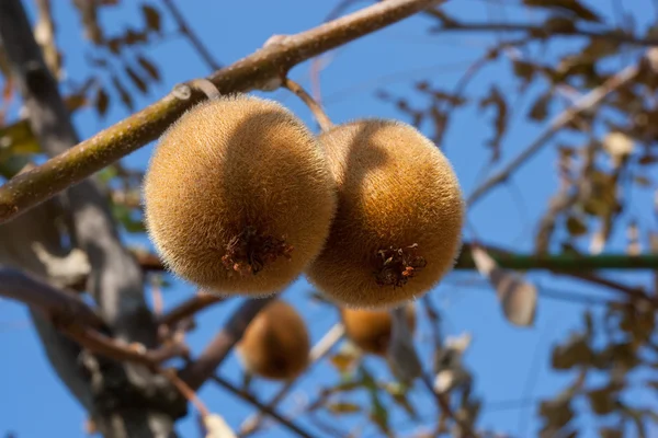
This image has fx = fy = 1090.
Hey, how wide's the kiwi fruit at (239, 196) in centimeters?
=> 5.4
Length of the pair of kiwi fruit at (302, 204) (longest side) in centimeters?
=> 9.3
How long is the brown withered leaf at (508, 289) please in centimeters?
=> 3.8
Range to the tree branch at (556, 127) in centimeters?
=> 71.2
